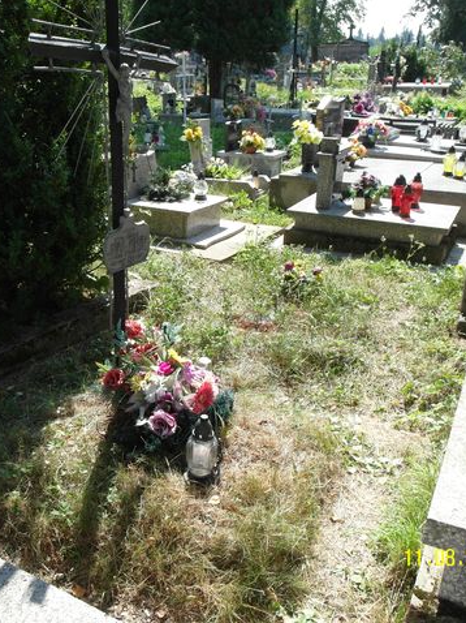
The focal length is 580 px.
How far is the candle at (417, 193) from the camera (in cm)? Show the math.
Edge pixels: (416, 172), (416, 209)
Physical size ≈ 34.1 cm
Size in pixels = 209 − 172 = 37 px
Depth = focal length × physical size / size in pixels = 580 × 34.1 / 37 = 534.5 cm
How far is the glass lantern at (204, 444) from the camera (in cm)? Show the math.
Edge pixels: (202, 413), (202, 482)
Physical size ≈ 26.4 cm
Size in pixels = 482 − 413 = 69 px
Depth = focal length × physical size / size in pixels = 580 × 26.4 / 69 = 221.9 cm
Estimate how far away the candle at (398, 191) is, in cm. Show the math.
Edge pixels: (402, 174), (391, 211)
Physical size ≈ 33.6 cm
Size in pixels = √((402 − 391)² + (211 − 174)²) = 39 px
Depth = focal length × physical size / size in pixels = 580 × 33.6 / 39 = 499.7 cm
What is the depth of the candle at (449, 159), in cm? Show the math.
Edge pixels: (454, 145), (445, 176)
Physical size ≈ 34.4 cm
Size in pixels = √((454 − 445)² + (176 − 145)²) = 32 px
Depth = focal length × physical size / size in pixels = 580 × 34.4 / 32 = 623.5 cm
